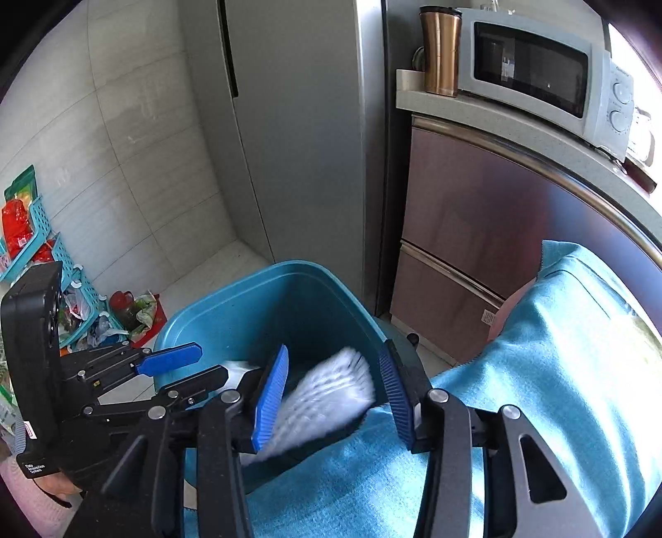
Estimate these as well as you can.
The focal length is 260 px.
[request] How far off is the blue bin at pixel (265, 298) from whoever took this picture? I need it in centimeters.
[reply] about 27.6 cm
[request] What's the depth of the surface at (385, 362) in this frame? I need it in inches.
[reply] about 4.4 in
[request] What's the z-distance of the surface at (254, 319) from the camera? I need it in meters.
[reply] about 0.287 m
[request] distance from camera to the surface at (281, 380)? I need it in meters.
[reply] about 0.104 m
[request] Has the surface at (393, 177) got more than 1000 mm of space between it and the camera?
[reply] nope
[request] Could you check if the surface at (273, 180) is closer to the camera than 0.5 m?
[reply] nope
